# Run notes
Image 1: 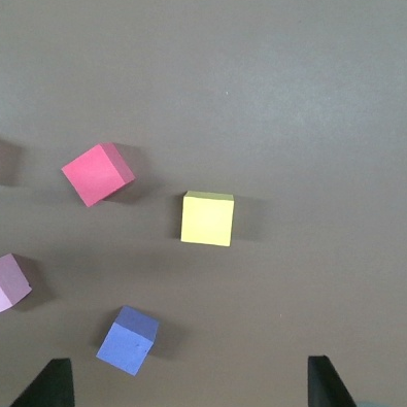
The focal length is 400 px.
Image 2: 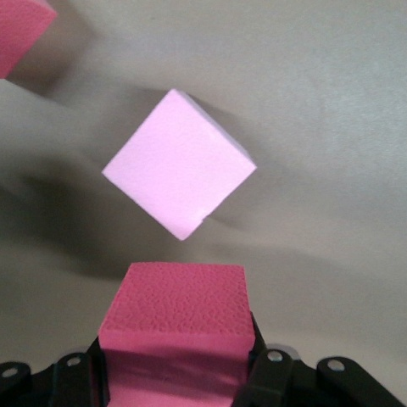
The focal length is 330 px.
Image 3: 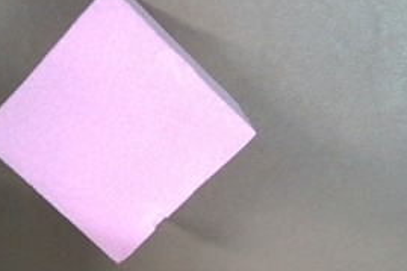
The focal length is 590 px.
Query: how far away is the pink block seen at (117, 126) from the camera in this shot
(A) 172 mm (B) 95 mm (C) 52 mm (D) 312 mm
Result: A
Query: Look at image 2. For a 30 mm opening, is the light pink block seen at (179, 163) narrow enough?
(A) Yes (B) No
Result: B
